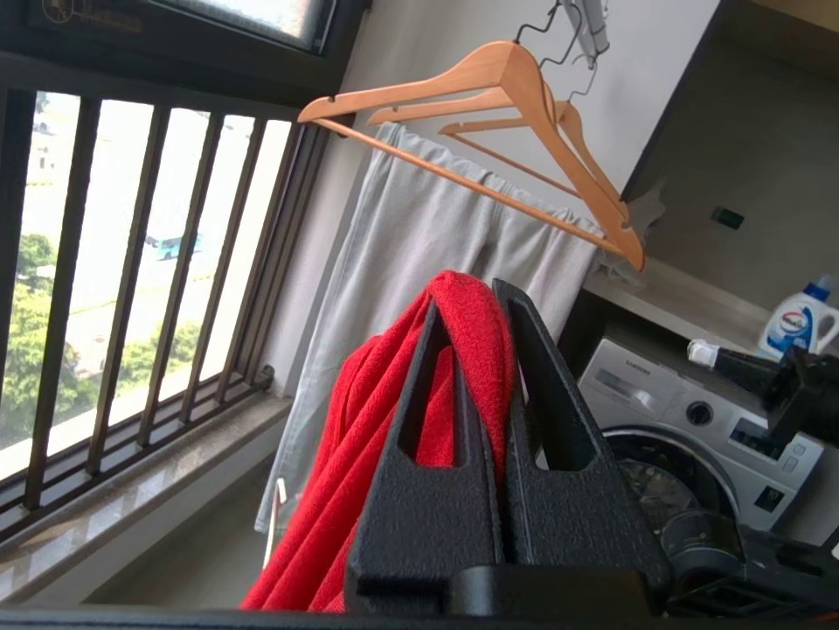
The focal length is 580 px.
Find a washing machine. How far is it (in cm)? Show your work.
Pixel: (682, 425)
Endpoints: (585, 370), (778, 519)
Span in the image = sqrt((778 - 585)^2 + (519 - 370)^2) = 244 px
True span ≈ 59.0 cm
Depth = focal length * true span / span in the image = 580 * 59.0 / 244 = 140.2 cm
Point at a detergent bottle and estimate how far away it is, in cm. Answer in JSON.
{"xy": [802, 311], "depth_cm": 143.4}
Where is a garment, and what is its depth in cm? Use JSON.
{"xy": [430, 228], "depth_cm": 83.6}
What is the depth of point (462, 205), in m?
0.814
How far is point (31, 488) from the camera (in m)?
0.968
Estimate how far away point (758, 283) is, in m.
1.719
